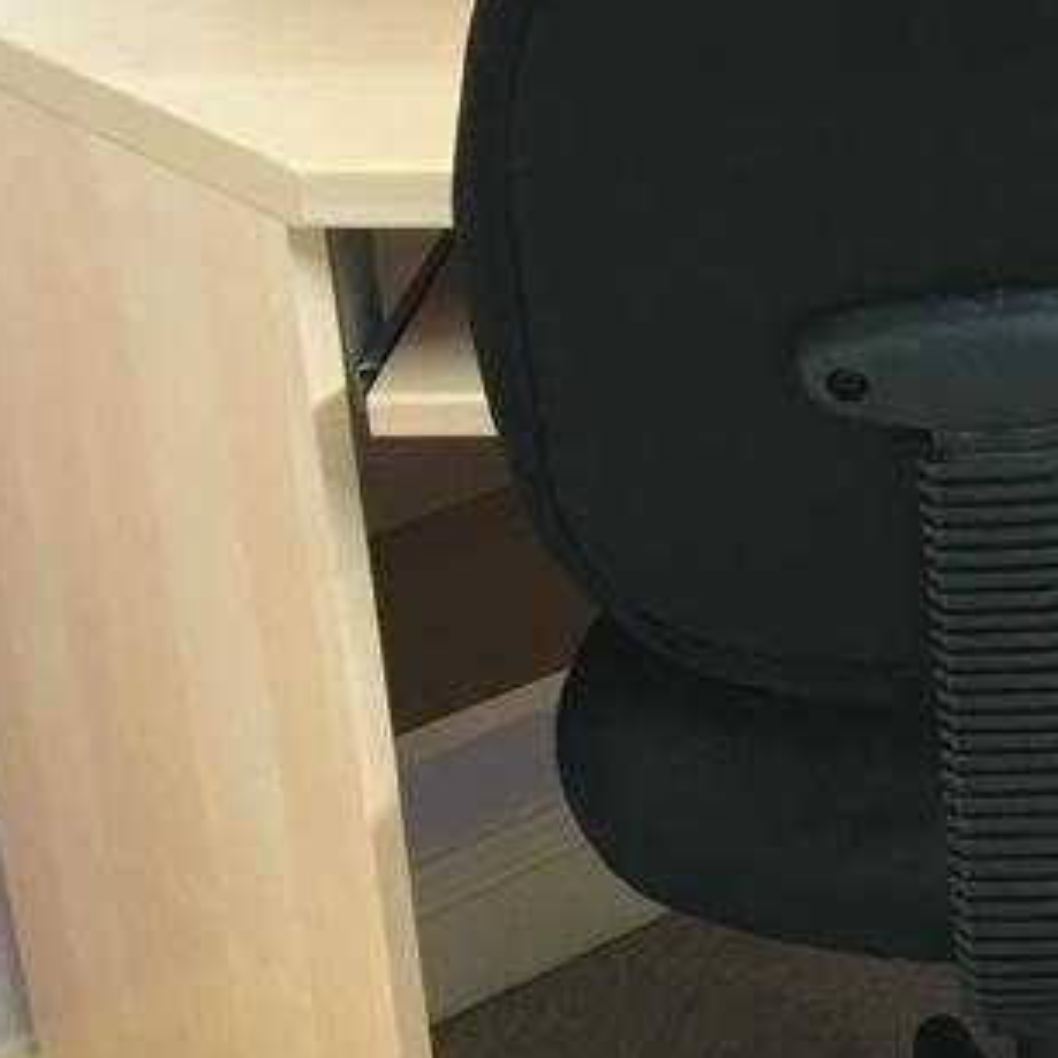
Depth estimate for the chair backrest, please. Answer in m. 1.90 meters from the camera.
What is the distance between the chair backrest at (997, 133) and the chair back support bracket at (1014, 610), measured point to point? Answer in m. Best guess: 0.21 meters.
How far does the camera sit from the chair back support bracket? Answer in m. It's 1.99 meters away.
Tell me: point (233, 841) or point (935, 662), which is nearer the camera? Point (935, 662) is the nearer one.
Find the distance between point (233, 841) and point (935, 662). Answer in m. That's roughly 0.51 meters.
